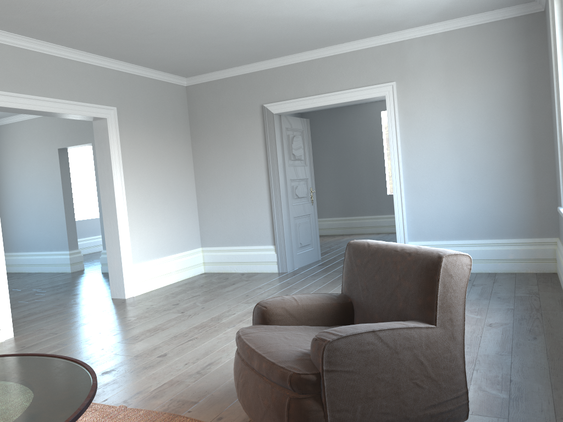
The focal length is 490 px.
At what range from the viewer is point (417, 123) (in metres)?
5.52

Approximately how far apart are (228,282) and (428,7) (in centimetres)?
377

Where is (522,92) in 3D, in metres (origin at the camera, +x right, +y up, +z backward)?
(2.48, 1.19, -5.03)

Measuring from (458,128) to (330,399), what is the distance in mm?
4221

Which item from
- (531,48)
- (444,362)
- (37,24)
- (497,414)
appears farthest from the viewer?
(531,48)

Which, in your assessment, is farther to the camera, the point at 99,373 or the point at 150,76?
the point at 150,76

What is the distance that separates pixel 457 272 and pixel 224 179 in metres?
4.94

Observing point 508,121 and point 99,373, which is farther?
point 508,121

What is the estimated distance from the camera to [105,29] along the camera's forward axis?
4.58 metres

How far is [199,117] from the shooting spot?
681 centimetres

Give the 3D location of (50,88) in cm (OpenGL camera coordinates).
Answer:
(-231, 120, -488)

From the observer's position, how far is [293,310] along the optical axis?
2.47 meters

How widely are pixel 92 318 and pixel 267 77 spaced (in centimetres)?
358

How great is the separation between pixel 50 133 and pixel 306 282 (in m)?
5.29

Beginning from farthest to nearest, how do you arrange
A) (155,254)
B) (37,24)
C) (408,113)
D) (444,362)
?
1. (155,254)
2. (408,113)
3. (37,24)
4. (444,362)

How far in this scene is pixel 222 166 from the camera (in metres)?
6.71

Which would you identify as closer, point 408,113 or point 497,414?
point 497,414

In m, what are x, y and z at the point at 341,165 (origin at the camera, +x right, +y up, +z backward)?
(1.24, 0.89, -10.17)

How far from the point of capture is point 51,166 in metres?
8.21

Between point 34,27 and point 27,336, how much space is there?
2758mm

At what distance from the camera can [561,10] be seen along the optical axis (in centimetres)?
362

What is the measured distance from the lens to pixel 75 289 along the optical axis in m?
6.47

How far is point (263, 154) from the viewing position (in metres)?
6.42
